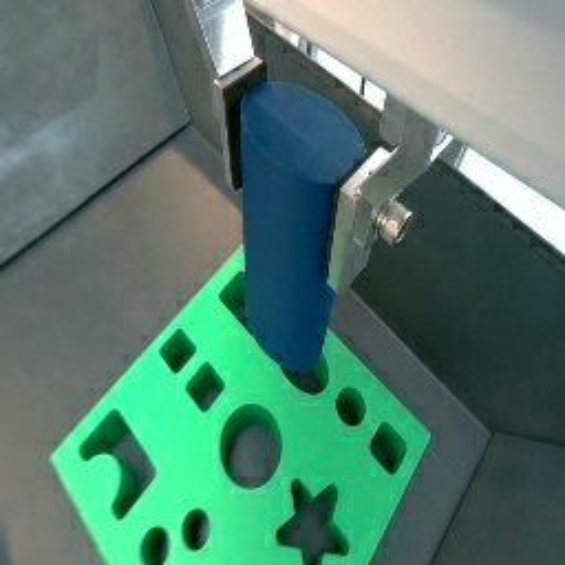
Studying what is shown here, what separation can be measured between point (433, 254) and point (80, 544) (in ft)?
1.24

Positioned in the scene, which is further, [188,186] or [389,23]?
[188,186]

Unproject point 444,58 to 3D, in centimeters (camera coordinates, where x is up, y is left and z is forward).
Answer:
(3.1, -3.1, 6.4)

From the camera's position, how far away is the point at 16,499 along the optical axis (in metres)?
0.32

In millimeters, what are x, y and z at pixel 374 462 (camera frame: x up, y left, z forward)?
(-114, -82, 288)

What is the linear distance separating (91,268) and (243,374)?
0.768ft

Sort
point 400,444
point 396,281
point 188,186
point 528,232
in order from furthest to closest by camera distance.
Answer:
point 188,186 → point 396,281 → point 400,444 → point 528,232

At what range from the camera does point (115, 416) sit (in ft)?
1.02

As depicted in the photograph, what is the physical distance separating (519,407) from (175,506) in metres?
0.31

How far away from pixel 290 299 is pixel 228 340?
0.18 metres

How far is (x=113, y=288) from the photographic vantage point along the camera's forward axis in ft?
1.34

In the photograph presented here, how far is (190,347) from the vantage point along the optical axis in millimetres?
349

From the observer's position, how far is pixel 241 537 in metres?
0.26

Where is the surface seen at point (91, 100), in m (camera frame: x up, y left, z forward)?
(0.182, 0.246, 0.455)

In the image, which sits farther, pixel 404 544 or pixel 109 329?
pixel 109 329

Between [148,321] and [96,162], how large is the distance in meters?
0.20

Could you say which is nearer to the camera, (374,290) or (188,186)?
(374,290)

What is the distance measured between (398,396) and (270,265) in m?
0.26

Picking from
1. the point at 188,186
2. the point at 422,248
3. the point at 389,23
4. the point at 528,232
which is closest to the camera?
the point at 389,23

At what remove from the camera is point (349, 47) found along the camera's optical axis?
0.251 feet

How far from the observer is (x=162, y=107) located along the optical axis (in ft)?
1.64

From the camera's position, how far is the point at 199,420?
0.981 ft

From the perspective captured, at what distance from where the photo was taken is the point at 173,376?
315mm
